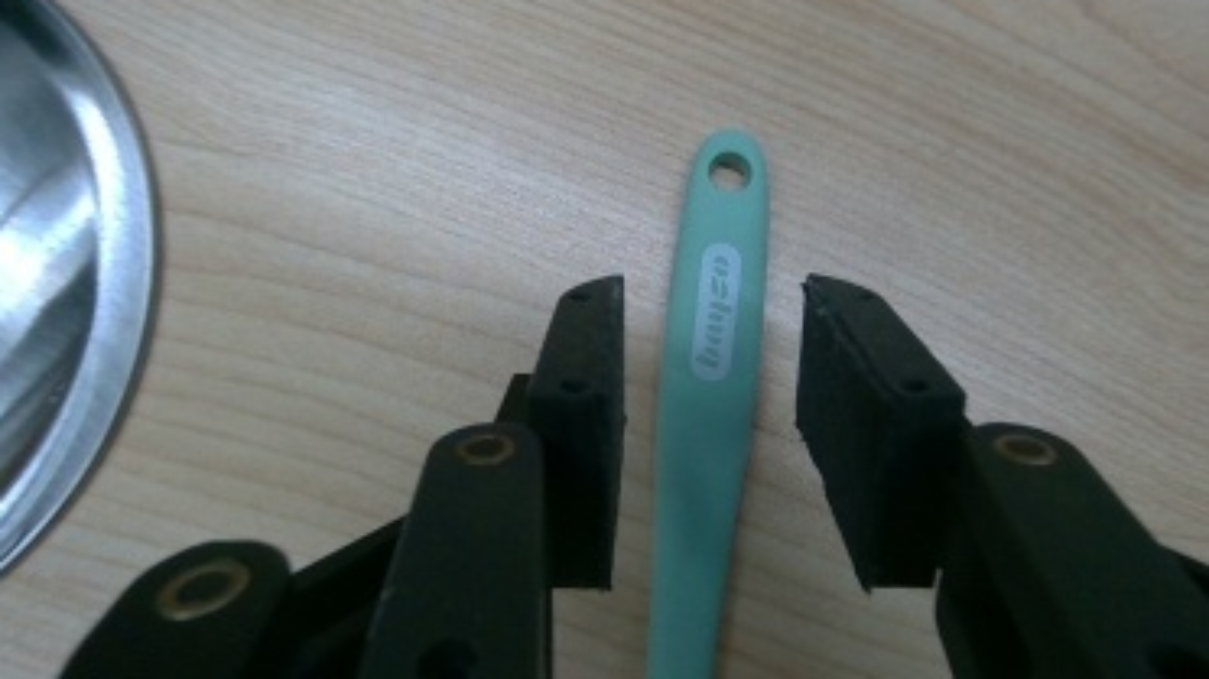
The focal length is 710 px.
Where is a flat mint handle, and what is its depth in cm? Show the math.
Location: (713, 388)
Edges: (661, 401), (755, 410)
Span in the image = √((755 - 661)² + (410 - 401)²) = 94 px
Actual span ≈ 1.7 cm
Depth = focal length · actual span / span in the image = 710 · 1.7 / 94 = 12.8 cm
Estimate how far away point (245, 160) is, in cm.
13.9
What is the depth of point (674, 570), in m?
0.13
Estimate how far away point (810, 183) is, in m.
0.14
